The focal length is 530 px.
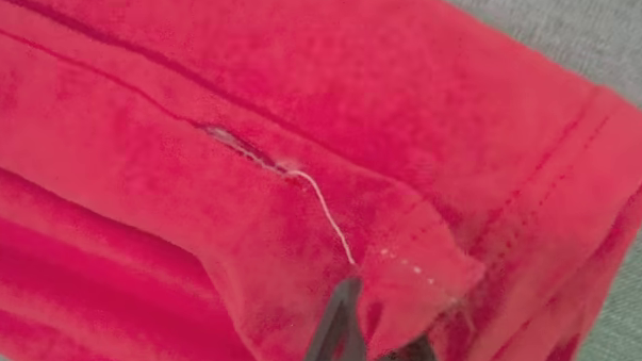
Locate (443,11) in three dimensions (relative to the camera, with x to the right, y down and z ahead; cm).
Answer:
(2.6, -3.6, 11.1)

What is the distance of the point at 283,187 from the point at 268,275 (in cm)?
1.8

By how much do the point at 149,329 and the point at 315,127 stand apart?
58 mm

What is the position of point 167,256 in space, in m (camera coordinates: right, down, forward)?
(-0.034, 0.017, 0.119)

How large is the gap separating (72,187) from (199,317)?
0.04m

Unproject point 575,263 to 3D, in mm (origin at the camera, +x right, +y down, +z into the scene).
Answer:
(51, 17, 100)

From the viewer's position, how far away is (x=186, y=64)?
122 millimetres

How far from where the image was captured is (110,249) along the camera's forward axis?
0.12 metres

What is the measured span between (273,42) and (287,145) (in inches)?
0.95

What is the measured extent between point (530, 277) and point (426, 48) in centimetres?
5.2

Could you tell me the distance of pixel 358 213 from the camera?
0.11m

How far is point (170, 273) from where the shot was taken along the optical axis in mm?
119

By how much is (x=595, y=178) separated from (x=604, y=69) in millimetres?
33

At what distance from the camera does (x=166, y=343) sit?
0.12m

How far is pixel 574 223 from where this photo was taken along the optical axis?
0.10 metres

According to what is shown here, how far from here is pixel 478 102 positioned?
10.8 cm

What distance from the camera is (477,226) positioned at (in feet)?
0.34

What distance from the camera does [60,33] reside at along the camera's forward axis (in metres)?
0.12
